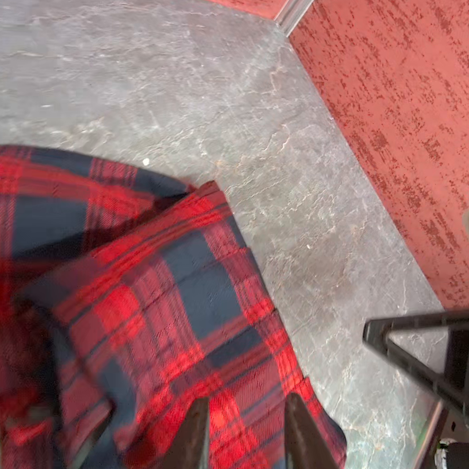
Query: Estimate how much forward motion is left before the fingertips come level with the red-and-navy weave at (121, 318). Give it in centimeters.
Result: 7.9 cm
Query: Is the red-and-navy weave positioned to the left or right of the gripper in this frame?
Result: left
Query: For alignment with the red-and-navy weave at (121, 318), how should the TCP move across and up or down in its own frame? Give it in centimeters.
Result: left: 7.1 cm / down: 3.3 cm
